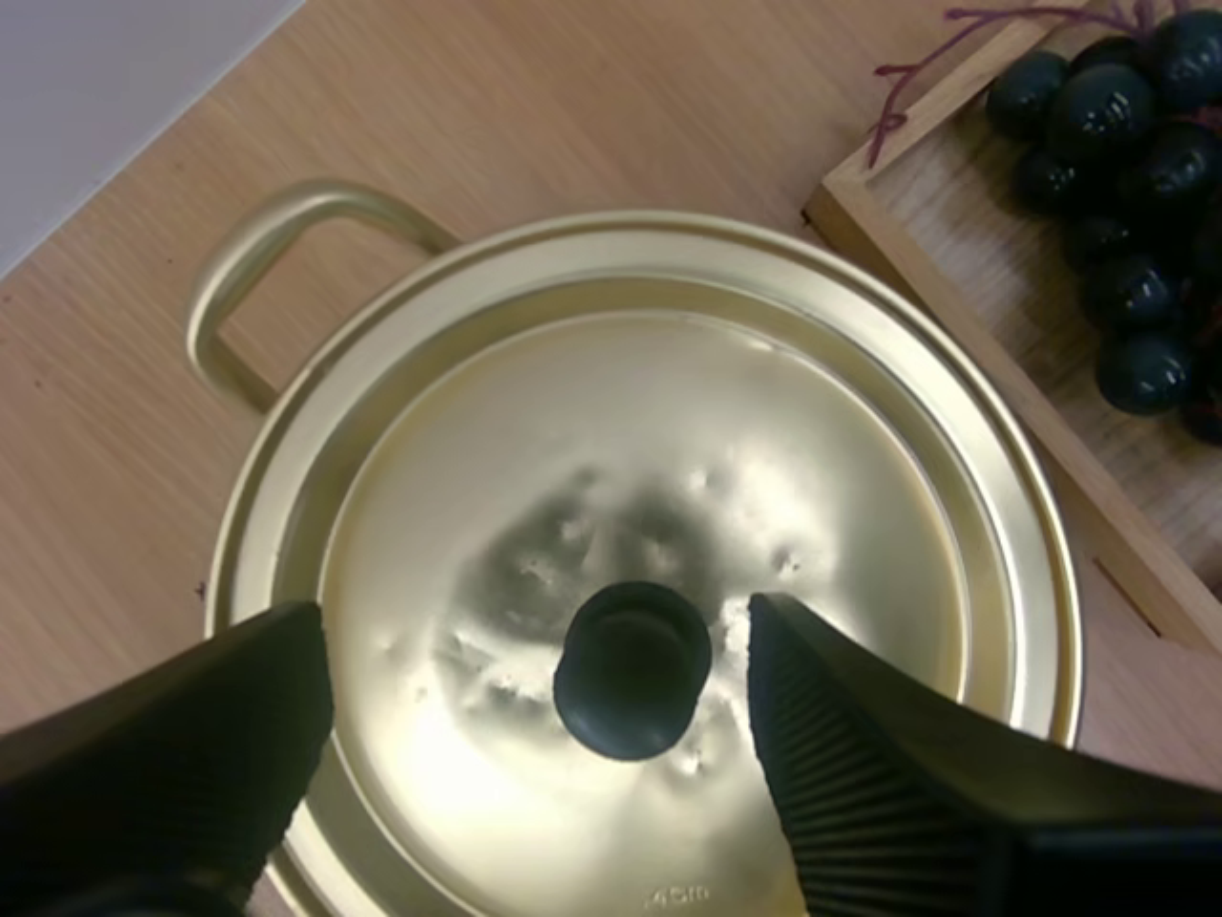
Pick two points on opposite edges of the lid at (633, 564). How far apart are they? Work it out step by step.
Real size ≈ 16.5 cm
Edge pixels: (216, 564), (1068, 564)
Size in pixels = 1068 - 216 = 852 px
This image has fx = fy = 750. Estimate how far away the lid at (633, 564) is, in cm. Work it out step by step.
Distance from the camera = focal length × real size / size in pixels = 750 × 16.5 / 852 = 14.5 cm
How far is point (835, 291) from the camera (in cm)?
14.2
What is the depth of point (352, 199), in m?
0.136
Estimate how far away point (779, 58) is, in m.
0.215
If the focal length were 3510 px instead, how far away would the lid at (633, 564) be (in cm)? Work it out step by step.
Distance from the camera = focal length × real size / size in pixels = 3510 × 16.5 / 852 = 68.0 cm
